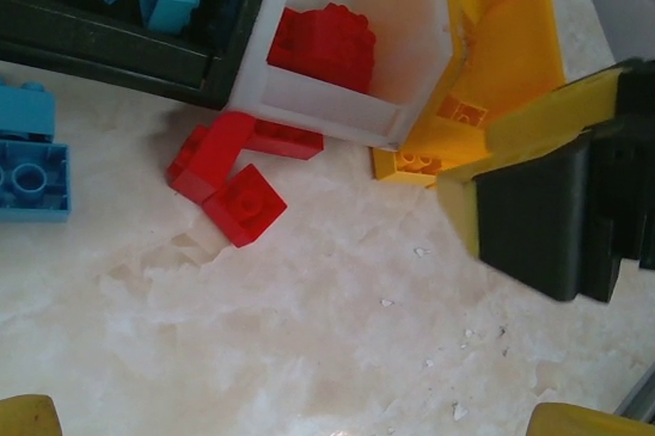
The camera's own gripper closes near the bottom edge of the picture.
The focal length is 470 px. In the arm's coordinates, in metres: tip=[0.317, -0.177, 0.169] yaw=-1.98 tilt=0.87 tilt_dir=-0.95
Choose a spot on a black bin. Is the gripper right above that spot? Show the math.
Black bin: pixel (96, 31)
Where the gripper would land: (121, 395)
Gap right in the picture ≈ -0.037 m
Gap up in the picture ≈ 0.155 m
Picture right, in the arm's axes = (cos(yaw), sin(yaw)) = (cos(-1.98), sin(-1.98)) = (-0.398, -0.917)
Picture up, in the arm's axes = (-sin(yaw), cos(yaw)) = (0.917, -0.398)
Move = gap right × picture right + gap up × picture up = -0.037 × (-0.398, -0.917) + 0.155 × (0.917, -0.398) = (0.157, -0.028) m
Goal = tip + move = (0.317, -0.177) + (0.157, -0.028) = (0.474, -0.205) m
Distance to move = √(0.157² + (-0.028)²) = 0.159 m
Lined up (within 0.02 m)? 0.159 ≥ 0.02, so no
